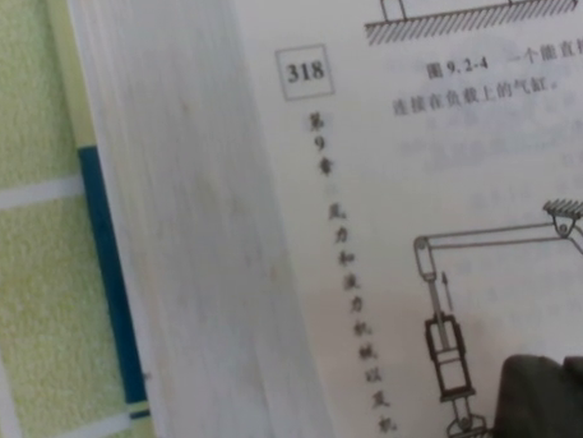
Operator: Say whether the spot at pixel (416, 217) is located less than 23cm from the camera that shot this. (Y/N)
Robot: Y.
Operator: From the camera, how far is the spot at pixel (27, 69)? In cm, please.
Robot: 15.1cm.
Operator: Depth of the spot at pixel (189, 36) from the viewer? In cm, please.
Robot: 14.7cm.
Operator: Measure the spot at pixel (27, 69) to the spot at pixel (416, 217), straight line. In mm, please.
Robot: 81mm.
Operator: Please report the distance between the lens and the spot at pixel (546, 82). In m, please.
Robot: 0.156m.
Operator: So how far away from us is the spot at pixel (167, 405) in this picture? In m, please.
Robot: 0.140m.
